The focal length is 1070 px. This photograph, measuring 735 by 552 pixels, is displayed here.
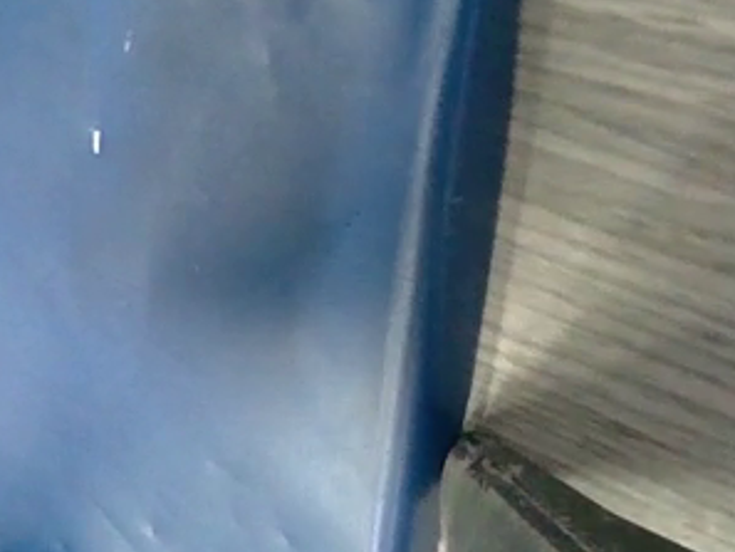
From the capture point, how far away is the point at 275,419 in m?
0.156

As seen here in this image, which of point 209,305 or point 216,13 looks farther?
point 209,305

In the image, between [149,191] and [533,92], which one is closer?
[533,92]

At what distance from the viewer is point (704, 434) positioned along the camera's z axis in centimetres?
13.1

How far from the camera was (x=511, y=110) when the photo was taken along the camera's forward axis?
4.80 inches

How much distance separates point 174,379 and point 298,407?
0.024m

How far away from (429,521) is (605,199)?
60mm

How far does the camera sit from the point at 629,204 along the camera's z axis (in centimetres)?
12.1

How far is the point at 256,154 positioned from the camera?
0.135 metres

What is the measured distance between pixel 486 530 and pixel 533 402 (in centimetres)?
2.2

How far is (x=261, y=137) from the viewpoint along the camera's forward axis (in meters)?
0.133

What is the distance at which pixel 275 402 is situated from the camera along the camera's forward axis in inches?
6.08

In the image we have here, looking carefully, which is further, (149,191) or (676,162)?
(149,191)

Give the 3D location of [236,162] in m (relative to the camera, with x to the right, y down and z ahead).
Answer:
(-0.017, -0.015, 0.137)

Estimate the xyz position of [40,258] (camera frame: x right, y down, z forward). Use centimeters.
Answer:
(-5.3, -0.3, 16.9)

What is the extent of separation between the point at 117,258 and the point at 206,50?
0.042 metres

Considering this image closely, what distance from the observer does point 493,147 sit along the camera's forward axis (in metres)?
0.124

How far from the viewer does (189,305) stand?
0.508 ft

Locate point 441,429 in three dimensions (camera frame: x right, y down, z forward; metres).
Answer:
(0.010, 0.021, 0.147)

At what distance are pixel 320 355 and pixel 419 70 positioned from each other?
4.4 centimetres

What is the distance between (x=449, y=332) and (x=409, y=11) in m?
0.042
